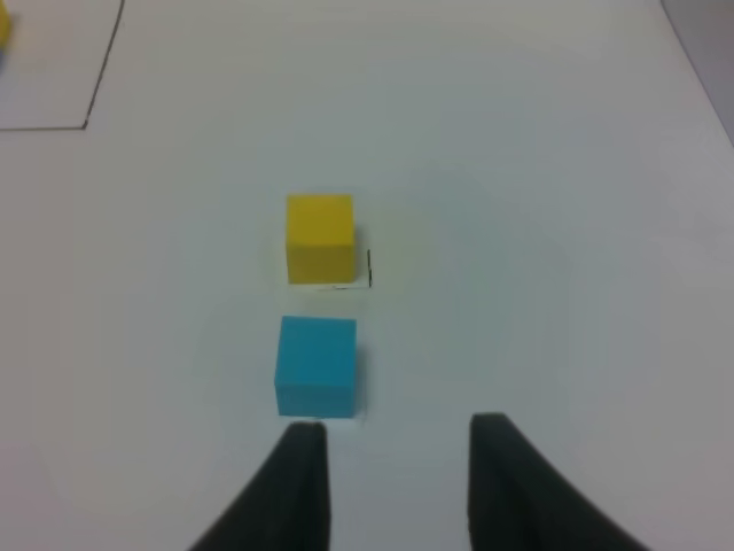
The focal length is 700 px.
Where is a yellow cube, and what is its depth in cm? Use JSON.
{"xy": [319, 226], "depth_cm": 41.9}
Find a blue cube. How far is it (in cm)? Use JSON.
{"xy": [317, 349], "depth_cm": 37.0}
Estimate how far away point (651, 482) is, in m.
0.376
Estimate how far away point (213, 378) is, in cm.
39.9
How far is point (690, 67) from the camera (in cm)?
61.3
